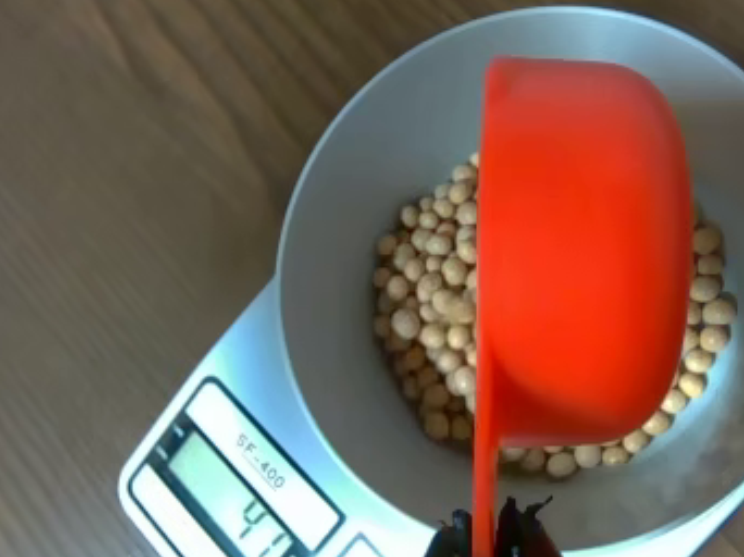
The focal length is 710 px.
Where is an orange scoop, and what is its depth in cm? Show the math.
Pixel: (586, 225)
Edges: (479, 319), (683, 323)
Size in the image = √((683 − 479)² + (323 − 319)²) = 204 px
Real size ≈ 2.9 cm
Distance = focal length × real size / size in the image = 710 × 2.9 / 204 = 10.1 cm
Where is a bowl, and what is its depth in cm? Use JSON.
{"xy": [405, 129], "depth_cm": 17.7}
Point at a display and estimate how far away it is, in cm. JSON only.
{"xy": [218, 488], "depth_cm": 23.3}
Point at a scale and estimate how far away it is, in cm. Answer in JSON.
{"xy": [290, 549], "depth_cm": 22.5}
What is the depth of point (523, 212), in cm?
9.3
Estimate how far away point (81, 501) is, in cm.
26.6
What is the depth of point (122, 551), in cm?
26.0
